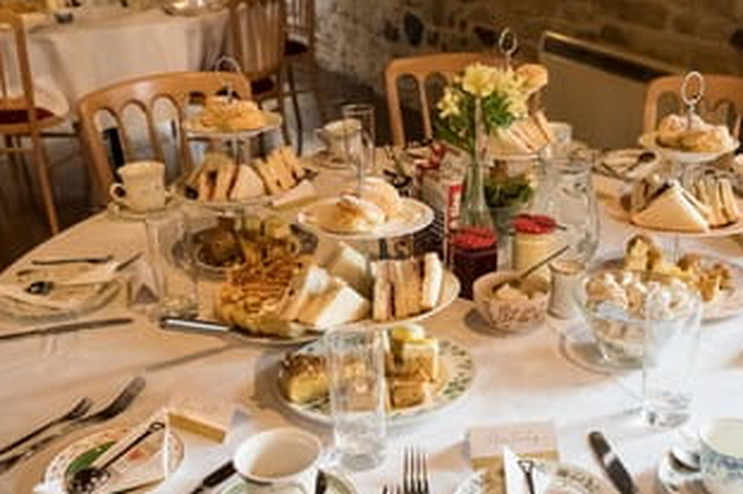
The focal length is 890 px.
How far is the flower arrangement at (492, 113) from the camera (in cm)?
150.2
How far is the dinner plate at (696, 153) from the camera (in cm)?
167.4
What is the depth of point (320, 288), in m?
1.310
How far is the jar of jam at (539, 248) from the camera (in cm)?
144.7
